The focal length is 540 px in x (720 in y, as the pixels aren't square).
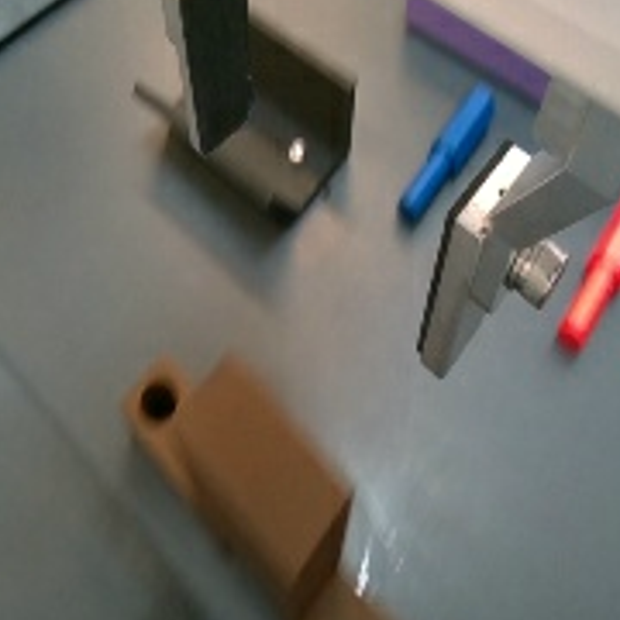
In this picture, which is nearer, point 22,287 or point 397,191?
point 22,287

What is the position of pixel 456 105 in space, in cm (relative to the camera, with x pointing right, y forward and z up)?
(10.9, 40.7, 11.5)

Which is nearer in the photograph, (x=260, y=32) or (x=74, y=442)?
(x=74, y=442)

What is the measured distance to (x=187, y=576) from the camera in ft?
0.849

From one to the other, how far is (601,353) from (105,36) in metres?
0.402

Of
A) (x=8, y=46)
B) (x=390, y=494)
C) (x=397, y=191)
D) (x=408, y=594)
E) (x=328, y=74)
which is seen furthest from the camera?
(x=8, y=46)

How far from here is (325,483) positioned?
17.6cm

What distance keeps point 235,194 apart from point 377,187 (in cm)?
9.6

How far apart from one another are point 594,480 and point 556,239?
0.407 ft

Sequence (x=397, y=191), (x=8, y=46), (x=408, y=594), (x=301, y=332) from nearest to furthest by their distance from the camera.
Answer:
(x=408, y=594)
(x=301, y=332)
(x=397, y=191)
(x=8, y=46)

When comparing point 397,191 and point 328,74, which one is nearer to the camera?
point 328,74

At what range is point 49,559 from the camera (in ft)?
0.732

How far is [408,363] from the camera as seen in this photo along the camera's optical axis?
0.313 metres

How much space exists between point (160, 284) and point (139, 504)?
0.106 m

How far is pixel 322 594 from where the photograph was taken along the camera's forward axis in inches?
8.98

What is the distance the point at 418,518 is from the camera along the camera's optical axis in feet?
0.901

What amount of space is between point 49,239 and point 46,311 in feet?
0.143

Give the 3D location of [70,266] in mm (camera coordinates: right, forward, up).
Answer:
(-152, 336, 20)

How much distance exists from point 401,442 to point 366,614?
83 mm

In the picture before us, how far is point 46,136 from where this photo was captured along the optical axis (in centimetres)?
38.4

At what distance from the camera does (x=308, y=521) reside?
0.171 meters

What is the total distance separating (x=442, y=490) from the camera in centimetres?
28.1

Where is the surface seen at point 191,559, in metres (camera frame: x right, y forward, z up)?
(-0.059, 0.262, -0.093)
